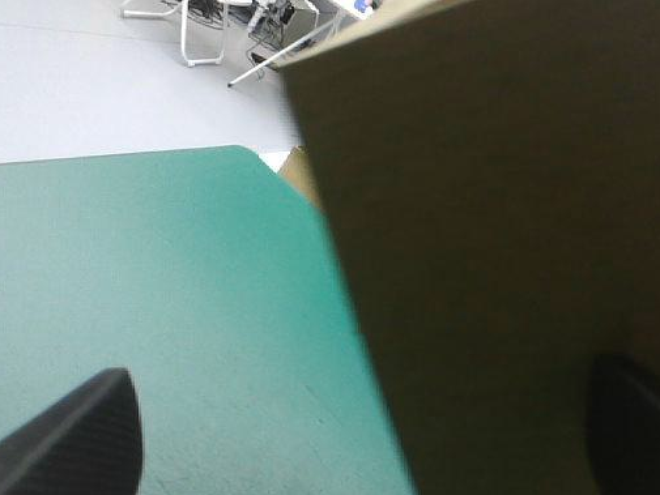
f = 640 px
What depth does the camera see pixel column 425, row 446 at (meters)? 0.133 m.
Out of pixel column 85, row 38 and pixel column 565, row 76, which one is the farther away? Pixel column 85, row 38.
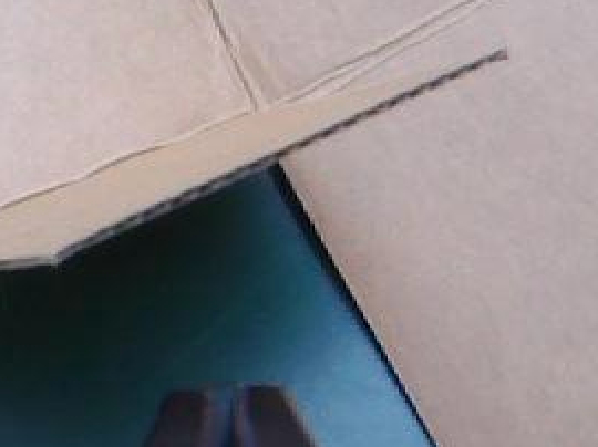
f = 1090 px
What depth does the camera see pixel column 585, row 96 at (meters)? 0.259 m.
